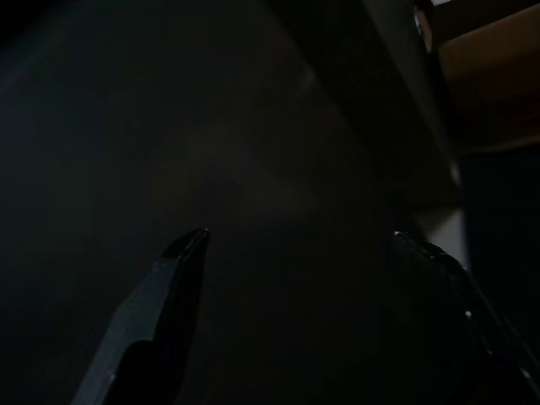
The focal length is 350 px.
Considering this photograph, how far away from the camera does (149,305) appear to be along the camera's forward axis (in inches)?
2.96

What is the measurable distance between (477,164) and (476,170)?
0.069 ft

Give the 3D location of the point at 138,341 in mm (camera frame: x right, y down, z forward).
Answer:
(-26, 27, 67)

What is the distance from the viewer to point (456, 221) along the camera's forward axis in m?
0.899

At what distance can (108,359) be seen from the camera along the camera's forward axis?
0.212 feet

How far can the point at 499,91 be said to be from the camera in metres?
0.830

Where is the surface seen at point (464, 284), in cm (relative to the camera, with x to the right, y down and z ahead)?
(4.4, 1.9, 7.9)

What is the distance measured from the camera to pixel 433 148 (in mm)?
807

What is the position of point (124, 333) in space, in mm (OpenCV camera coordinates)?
(-30, 27, 69)

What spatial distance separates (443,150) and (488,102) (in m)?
0.176

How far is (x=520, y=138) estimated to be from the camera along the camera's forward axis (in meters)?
0.900

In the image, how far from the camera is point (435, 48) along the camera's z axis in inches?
33.13

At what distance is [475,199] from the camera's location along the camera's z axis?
0.899 meters

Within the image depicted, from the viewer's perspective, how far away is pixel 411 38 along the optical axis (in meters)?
0.800
